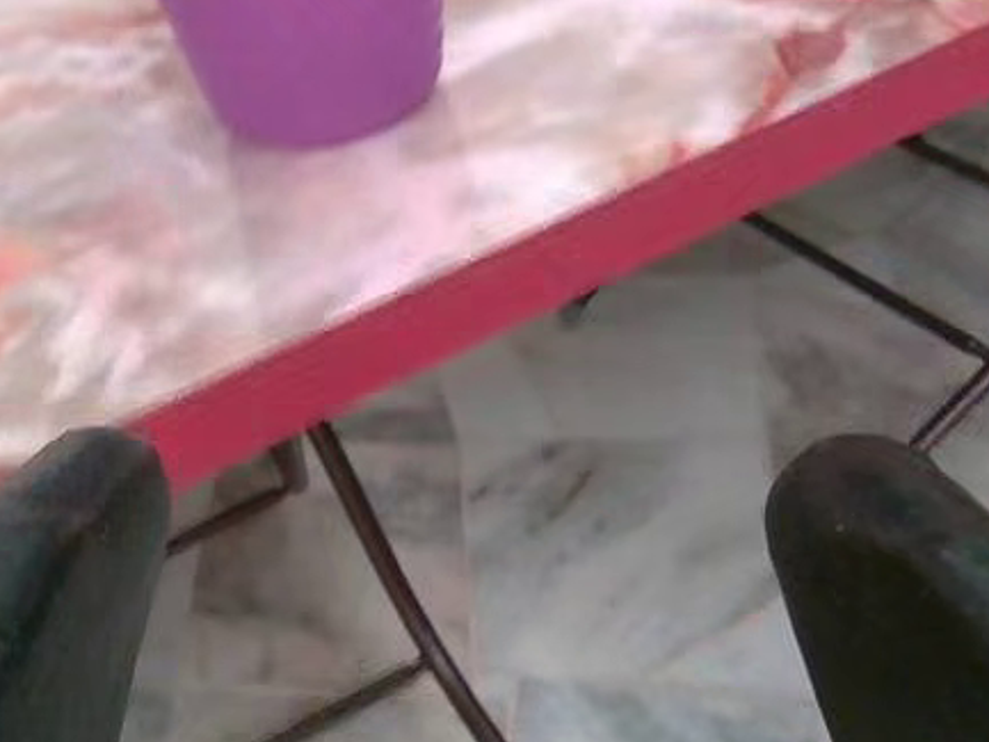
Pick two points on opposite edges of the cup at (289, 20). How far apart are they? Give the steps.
Real size ≈ 5.8 cm
Edge pixels: (172, 20), (441, 20)
Apparent size = 441 - 172 = 269 px
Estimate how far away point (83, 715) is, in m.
0.077
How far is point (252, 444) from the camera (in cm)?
17.1
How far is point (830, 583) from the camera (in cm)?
8.7
